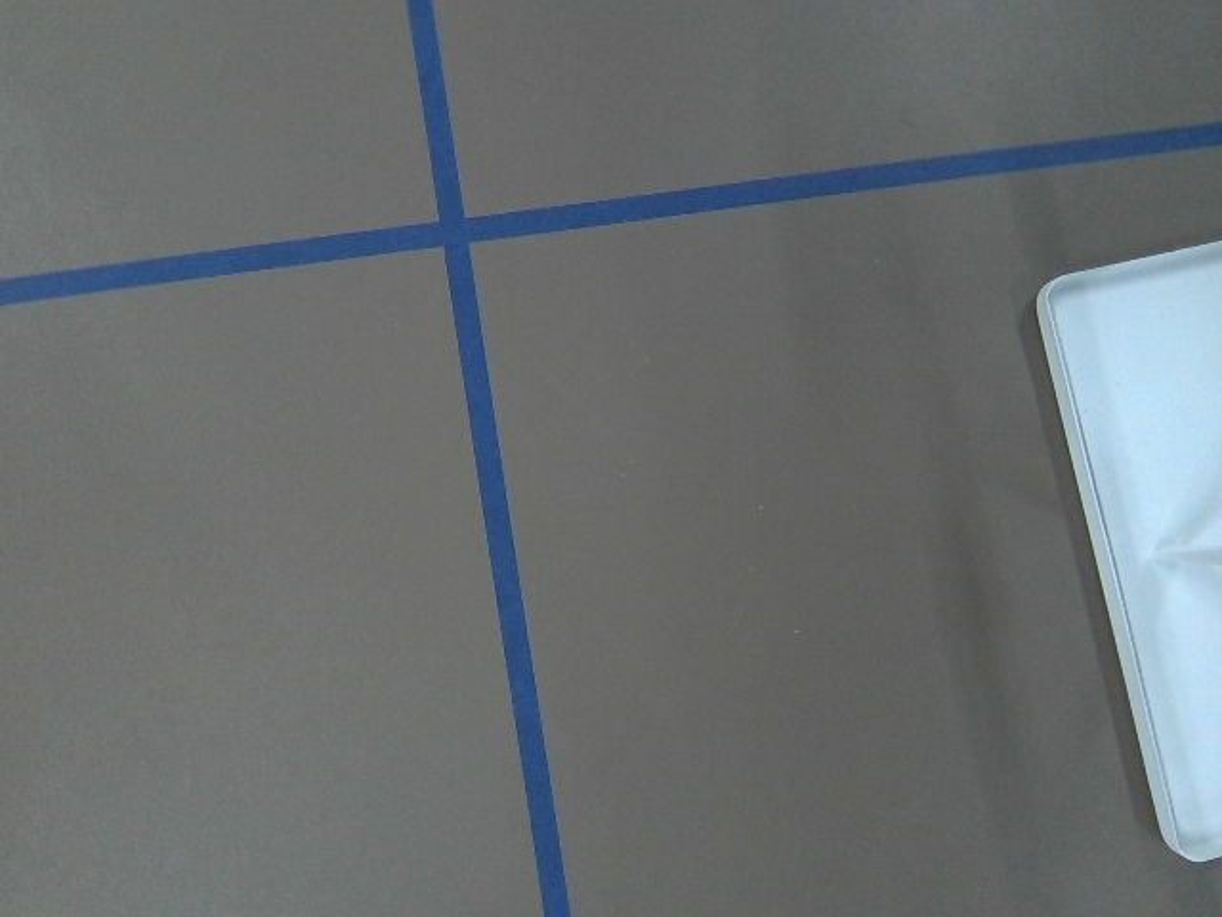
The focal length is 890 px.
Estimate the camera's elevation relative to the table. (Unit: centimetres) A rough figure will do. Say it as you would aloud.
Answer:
Thirty-five centimetres.
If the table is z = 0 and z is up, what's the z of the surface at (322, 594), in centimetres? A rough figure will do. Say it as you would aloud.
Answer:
Zero centimetres.
